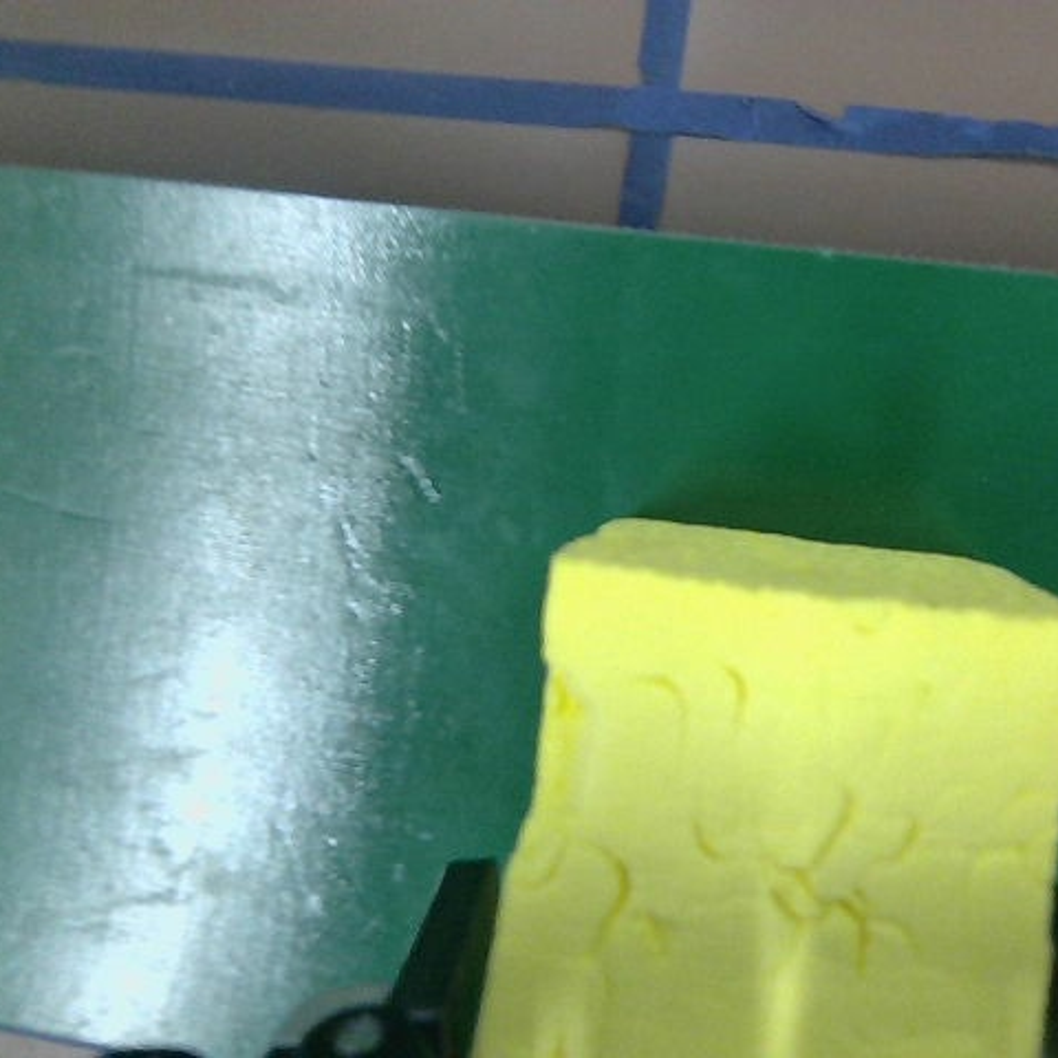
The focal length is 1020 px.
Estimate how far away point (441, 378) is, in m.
0.172
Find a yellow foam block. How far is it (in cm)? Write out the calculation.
Position in the image: (810, 750)
Edge pixels: (538, 779), (1056, 860)
Apparent size = √((1056 − 538)² + (860 − 779)²) = 524 px
Actual size ≈ 6.2 cm
Depth = focal length × actual size ÷ apparent size = 1020 × 6.2 ÷ 524 = 12.1 cm
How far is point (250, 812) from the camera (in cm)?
18.2
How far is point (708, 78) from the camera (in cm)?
22.9
